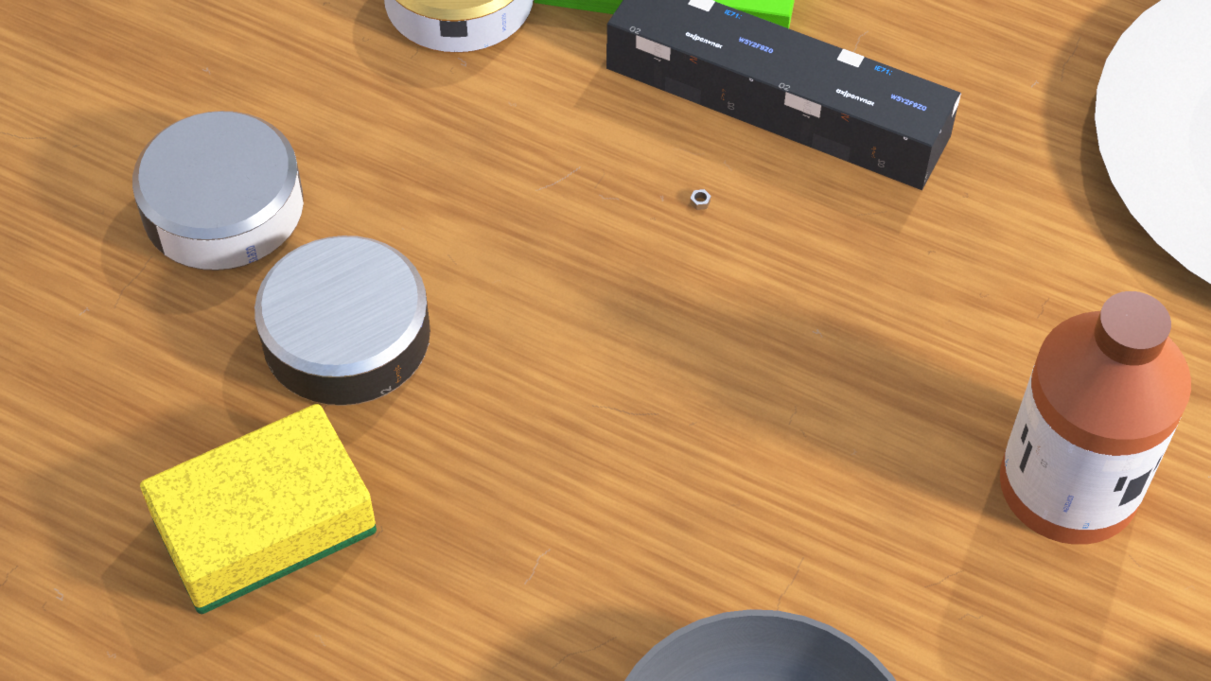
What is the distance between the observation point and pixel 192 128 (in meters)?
1.04

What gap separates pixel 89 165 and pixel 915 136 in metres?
0.44

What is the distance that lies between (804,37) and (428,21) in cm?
20.7

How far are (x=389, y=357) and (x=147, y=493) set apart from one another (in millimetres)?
132

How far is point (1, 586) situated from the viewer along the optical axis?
928 mm

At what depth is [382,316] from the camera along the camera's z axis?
0.97 metres

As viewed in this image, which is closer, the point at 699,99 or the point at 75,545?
the point at 75,545

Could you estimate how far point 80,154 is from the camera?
1073 mm

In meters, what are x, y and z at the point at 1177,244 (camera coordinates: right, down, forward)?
(0.295, -0.050, 1.021)

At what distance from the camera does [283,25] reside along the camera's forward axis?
1126 millimetres

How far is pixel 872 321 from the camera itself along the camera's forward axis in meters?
1.01

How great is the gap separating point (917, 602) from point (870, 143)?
0.26 metres

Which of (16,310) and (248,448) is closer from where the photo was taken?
(248,448)

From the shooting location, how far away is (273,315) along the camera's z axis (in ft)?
3.19

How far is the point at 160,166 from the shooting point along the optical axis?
3.358ft

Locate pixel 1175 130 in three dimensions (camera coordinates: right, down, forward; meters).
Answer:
(0.310, -0.115, 1.077)

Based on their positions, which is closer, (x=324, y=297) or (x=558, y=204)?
(x=324, y=297)
